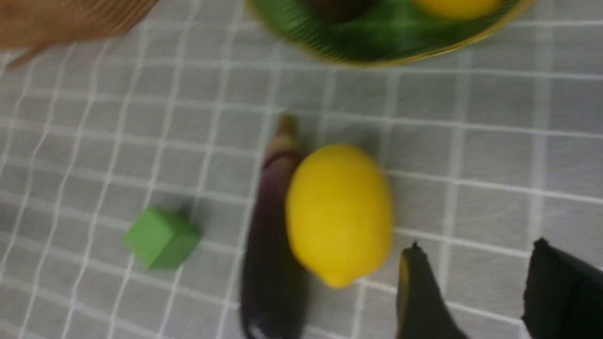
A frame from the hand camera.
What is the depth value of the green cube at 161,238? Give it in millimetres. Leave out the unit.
316
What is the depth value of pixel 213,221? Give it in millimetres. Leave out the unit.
347
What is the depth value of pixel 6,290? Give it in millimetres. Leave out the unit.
420
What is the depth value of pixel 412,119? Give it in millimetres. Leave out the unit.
311
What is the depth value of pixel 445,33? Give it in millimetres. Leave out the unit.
303
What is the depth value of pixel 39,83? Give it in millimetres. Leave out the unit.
487
